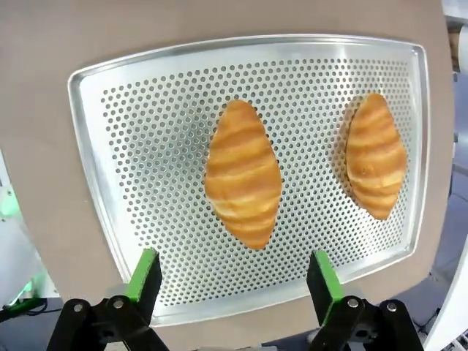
If a camera's view just spans the golden croissant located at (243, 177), would the perforated metal tray located at (147, 109) at that same distance fit inside it too? Answer: no
Is it false that the golden croissant is bigger than the perforated metal tray located at (147, 109) in real life? Answer: yes
